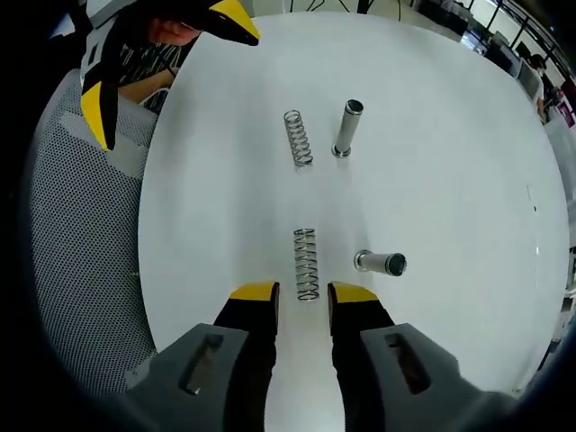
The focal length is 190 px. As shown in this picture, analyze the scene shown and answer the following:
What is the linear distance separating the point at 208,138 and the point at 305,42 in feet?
0.74

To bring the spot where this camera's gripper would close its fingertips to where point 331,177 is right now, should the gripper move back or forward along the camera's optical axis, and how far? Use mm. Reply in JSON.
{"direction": "forward", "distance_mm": 29}

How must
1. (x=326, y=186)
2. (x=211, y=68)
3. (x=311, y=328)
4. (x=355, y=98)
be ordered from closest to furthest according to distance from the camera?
(x=311, y=328) < (x=326, y=186) < (x=355, y=98) < (x=211, y=68)

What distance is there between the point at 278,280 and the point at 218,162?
0.12m

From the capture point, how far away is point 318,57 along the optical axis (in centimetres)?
20.8

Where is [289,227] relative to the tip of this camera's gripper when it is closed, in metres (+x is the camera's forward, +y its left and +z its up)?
(0.019, 0.009, 0.046)

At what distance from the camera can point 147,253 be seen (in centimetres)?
14.3

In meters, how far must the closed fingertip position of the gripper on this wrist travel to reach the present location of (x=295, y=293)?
0.006

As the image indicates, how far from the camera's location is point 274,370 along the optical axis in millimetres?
109

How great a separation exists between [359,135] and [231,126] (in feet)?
0.42

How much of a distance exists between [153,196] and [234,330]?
6.60 inches

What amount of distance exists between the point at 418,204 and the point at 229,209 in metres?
0.16

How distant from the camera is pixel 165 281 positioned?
0.13 metres

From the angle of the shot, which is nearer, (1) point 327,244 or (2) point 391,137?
(1) point 327,244

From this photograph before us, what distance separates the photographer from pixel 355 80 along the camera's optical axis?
0.19 metres

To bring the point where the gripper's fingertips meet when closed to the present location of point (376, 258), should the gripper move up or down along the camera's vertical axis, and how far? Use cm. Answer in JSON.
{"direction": "up", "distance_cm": 3.3}

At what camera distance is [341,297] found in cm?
8.7

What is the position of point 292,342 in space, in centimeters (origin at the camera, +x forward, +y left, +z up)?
(11.8, 0.2, -10.2)

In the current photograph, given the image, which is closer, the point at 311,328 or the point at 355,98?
the point at 311,328

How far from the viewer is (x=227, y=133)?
0.17m

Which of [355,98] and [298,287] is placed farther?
[355,98]

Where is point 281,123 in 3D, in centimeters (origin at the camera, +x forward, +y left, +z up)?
(17.3, 1.4, 8.1)

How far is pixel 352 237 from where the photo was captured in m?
0.14

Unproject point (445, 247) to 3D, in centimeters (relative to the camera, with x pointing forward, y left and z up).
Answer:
(13.2, -13.6, -3.7)

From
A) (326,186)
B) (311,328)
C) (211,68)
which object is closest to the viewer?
(311,328)

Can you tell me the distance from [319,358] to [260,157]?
0.574ft

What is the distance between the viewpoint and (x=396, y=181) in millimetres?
152
